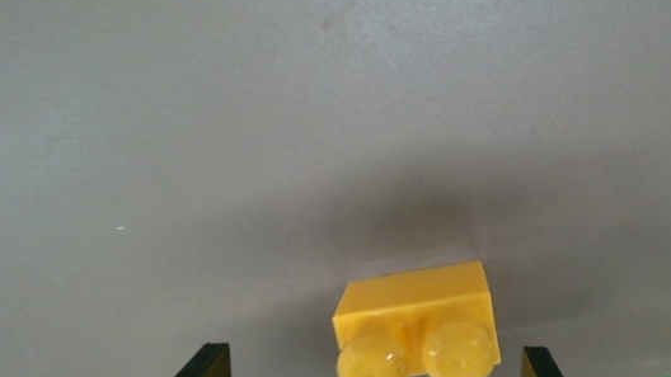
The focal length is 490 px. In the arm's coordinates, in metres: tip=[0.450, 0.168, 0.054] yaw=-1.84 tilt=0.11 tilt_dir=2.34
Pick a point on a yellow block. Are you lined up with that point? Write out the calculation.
Yellow block: pixel (416, 329)
Going straight down, the gripper lands at: (384, 329)
Gap right in the picture ≈ 0.012 m
Gap up in the picture ≈ -0.002 m
Picture right, in the arm's axes = (cos(yaw), sin(yaw)) = (cos(-1.84), sin(-1.84)) = (-0.266, -0.964)
Picture up, in the arm's axes = (-sin(yaw), cos(yaw)) = (0.964, -0.266)
Move = gap right × picture right + gap up × picture up = 0.012 × (-0.266, -0.964) + (-0.002) × (0.964, -0.266) = (-0.005, -0.011) m
Goal = tip + move = (0.450, 0.168) + (-0.005, -0.011) = (0.445, 0.157) m
Distance to move = √((-0.005)² + (-0.011)²) = 0.012 m
Lined up (within 0.02 m)? 0.012 < 0.02, so yes
